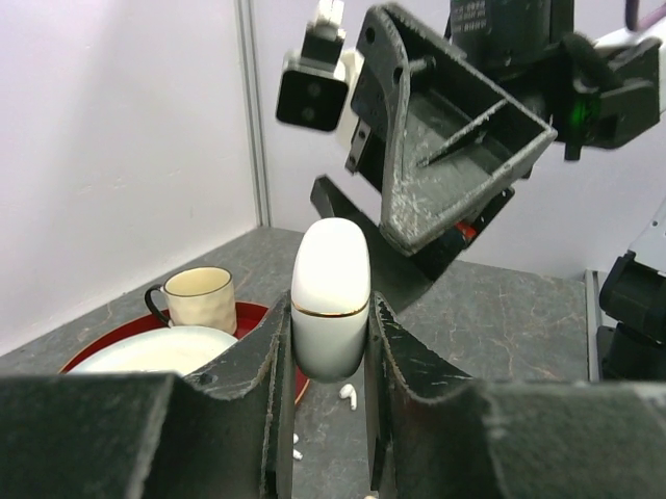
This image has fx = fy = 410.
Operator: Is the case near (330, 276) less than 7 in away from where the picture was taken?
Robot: yes
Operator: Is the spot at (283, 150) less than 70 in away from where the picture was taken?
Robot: yes
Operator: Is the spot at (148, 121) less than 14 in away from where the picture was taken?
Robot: no
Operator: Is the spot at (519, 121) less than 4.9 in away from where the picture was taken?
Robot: no
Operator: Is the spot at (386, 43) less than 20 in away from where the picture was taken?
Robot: yes
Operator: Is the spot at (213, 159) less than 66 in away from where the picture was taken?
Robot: yes
